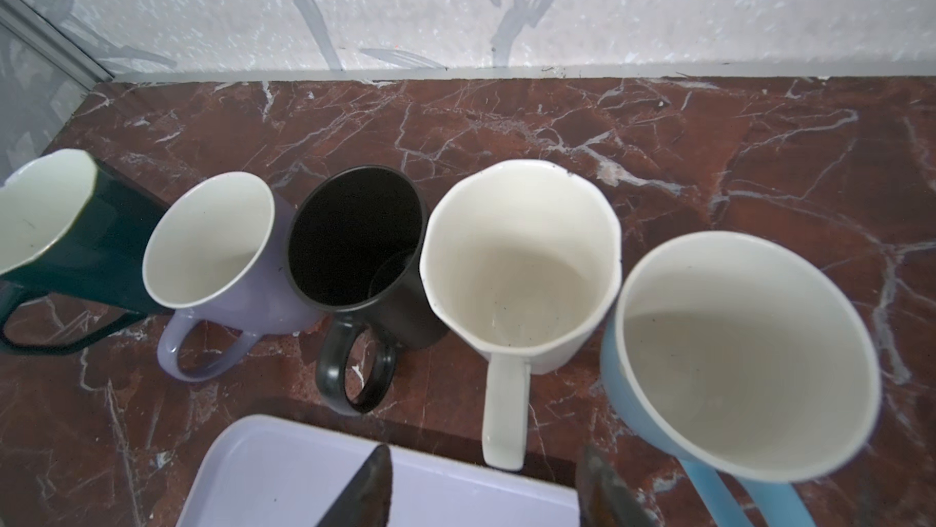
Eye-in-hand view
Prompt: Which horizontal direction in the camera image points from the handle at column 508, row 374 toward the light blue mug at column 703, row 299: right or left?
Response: right

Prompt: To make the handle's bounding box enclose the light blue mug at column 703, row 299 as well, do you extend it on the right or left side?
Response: right

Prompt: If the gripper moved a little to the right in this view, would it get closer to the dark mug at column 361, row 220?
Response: no

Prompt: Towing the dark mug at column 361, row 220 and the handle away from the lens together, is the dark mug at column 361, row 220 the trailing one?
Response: no

